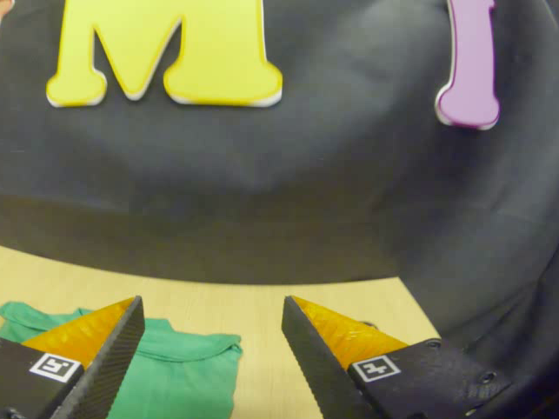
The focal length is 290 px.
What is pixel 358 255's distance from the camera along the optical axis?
0.485 meters

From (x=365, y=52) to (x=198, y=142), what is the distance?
253 mm

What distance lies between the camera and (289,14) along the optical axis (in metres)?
0.261

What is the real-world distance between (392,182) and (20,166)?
23.01 inches

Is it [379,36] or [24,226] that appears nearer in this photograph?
[379,36]

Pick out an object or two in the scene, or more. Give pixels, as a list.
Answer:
- shirt (169,391)

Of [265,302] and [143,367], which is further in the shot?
[265,302]

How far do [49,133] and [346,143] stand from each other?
1.383 feet

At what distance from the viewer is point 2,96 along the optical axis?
0.778 ft

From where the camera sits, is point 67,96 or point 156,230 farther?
point 156,230

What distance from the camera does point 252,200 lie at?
0.375 metres

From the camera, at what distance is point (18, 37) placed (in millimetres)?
203

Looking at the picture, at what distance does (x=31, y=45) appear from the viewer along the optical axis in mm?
218

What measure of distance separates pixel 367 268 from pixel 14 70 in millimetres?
741

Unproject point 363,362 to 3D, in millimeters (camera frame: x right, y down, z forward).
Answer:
(32, 59, 79)

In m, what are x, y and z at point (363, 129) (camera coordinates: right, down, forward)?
(0.112, -0.111, 0.332)

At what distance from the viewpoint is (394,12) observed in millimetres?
260

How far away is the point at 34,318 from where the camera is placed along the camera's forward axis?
0.910 ft
